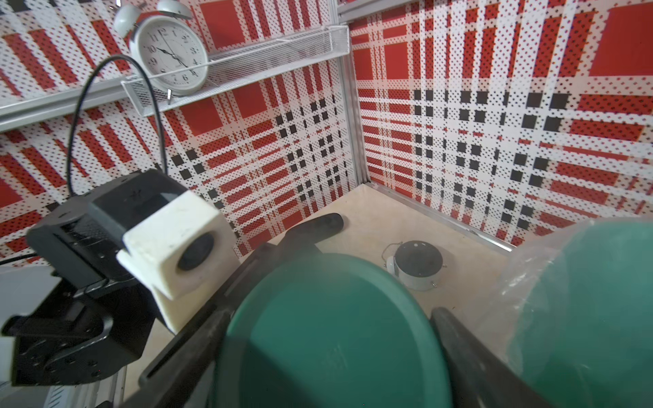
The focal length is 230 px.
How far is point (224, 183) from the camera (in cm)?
60.0
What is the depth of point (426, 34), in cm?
45.6
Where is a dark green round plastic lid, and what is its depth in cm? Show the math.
Position in the image: (330, 340)
Opposite edges: (227, 330), (432, 330)
Apparent size = 432 - 227 = 205 px
Actual size ≈ 6.8 cm
Depth = focal length × actual size / apparent size = 230 × 6.8 / 205 = 7.6 cm
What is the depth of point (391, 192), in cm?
74.7
